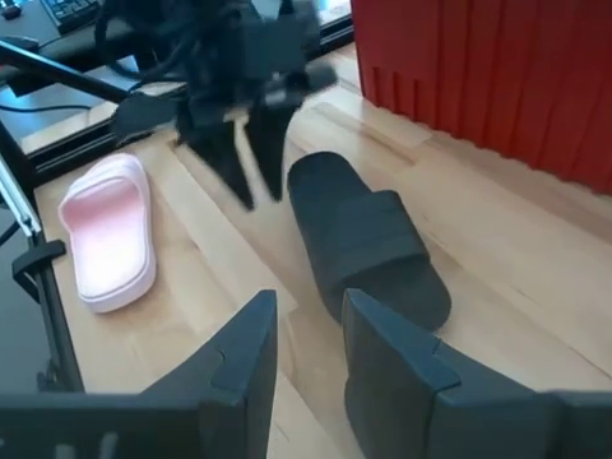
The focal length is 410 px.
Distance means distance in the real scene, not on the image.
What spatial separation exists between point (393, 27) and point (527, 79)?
16.4cm

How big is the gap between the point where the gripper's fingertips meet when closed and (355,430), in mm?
223

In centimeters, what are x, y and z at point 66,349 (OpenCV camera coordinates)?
(-22.8, 11.5, 37.3)

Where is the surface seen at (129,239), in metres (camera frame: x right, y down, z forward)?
(-0.191, 0.010, 0.430)

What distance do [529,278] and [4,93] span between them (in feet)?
3.229

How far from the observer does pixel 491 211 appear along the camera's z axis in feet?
1.398

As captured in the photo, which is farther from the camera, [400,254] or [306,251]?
[306,251]

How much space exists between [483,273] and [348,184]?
152 millimetres

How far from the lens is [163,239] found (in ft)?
1.521

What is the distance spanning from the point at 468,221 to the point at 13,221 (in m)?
0.581

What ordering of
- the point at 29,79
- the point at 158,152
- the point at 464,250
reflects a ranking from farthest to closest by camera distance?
the point at 29,79 → the point at 158,152 → the point at 464,250

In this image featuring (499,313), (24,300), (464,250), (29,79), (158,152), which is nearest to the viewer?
(499,313)

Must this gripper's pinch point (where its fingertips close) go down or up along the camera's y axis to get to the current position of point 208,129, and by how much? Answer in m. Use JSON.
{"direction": "up", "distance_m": 0.091}

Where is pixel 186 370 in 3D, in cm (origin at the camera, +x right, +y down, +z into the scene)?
(-1.8, 2.2, 6.2)

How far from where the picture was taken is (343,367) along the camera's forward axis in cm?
33.0

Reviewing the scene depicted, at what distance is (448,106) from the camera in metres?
0.498

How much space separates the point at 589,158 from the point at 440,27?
195mm

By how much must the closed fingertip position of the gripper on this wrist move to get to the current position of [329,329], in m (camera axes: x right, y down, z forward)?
(0.017, 0.067, 0.246)

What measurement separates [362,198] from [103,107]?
21.54 inches

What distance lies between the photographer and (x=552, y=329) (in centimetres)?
33.2

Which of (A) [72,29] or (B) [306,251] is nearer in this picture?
(B) [306,251]

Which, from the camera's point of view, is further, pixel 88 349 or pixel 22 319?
pixel 22 319

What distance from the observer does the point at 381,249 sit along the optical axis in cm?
35.2

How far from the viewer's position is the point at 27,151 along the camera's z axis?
2.133 ft

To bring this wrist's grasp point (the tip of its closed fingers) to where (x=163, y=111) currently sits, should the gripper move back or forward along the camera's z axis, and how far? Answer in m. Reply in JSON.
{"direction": "forward", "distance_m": 0.158}

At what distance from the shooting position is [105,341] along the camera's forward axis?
0.375m

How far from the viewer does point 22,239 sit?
19.99 inches
